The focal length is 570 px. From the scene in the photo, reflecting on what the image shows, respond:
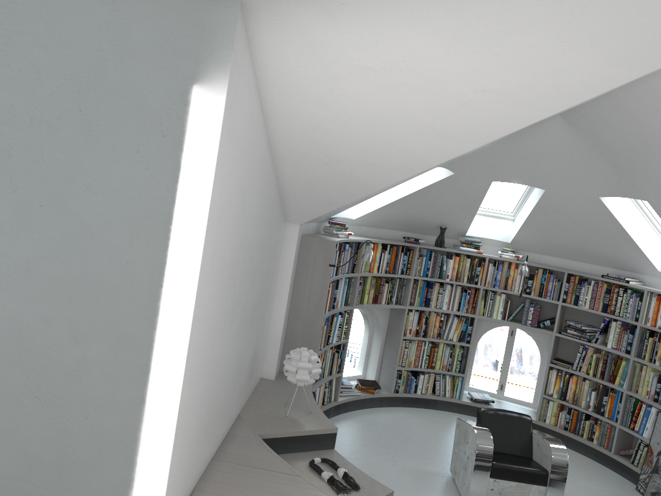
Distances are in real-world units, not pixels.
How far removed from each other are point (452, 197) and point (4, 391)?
4940 mm

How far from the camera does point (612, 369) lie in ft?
21.4

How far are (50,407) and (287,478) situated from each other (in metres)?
1.55

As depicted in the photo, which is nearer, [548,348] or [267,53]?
[267,53]

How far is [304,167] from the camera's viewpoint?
4100 mm

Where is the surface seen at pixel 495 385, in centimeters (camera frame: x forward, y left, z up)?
(3130, -902, -848)

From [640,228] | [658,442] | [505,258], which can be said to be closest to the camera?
[658,442]

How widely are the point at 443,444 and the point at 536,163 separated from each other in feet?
10.4

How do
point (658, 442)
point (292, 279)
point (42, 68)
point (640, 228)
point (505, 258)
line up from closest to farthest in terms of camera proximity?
point (42, 68) → point (292, 279) → point (658, 442) → point (640, 228) → point (505, 258)

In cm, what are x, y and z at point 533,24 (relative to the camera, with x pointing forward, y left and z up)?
(240, -85, 87)

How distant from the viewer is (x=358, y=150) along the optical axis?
372 centimetres

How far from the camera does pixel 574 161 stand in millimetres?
5654

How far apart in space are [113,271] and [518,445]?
4261 millimetres

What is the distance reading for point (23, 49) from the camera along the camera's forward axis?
2668 mm

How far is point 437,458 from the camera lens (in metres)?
5.88

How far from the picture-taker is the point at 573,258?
23.3 ft

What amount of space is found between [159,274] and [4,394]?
98cm

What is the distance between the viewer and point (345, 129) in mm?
3494

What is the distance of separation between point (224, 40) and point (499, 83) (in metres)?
1.34

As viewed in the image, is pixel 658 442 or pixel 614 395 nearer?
pixel 658 442

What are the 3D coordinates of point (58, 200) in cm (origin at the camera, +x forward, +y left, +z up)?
(270, 128, 14)

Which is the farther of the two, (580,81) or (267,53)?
(267,53)

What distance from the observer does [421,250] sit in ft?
23.8
